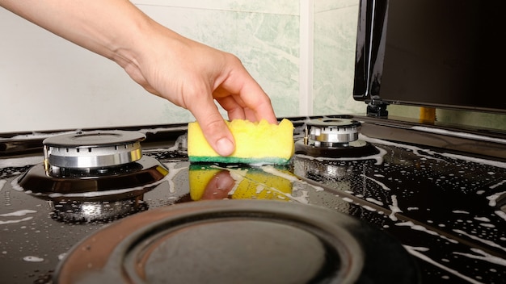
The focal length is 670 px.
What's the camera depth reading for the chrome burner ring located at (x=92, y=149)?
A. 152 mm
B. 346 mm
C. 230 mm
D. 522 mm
D

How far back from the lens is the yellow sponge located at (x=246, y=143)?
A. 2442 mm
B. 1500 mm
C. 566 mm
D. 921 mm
C

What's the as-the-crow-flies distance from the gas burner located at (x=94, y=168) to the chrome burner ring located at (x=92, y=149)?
15 mm

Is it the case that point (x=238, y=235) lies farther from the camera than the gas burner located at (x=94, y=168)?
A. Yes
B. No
B

